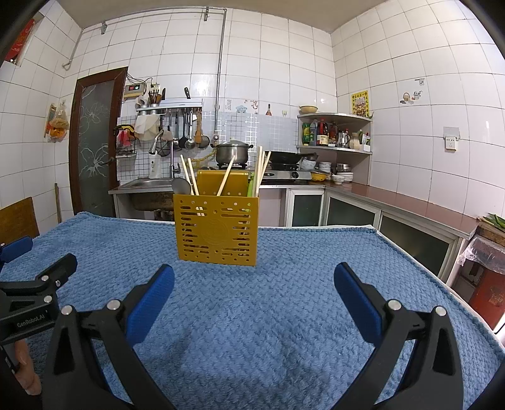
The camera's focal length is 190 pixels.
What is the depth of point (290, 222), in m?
1.402
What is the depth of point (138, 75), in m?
1.277
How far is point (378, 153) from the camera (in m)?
1.441
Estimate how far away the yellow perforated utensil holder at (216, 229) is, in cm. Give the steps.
Real span ≈ 14.9 cm
Edge pixels: (175, 228), (257, 231)
Apparent span = √((257 - 175)² + (231 - 228)²) = 82 px
Distance = focal length × real span / apparent span = 190 × 14.9 / 82 = 34.5 cm
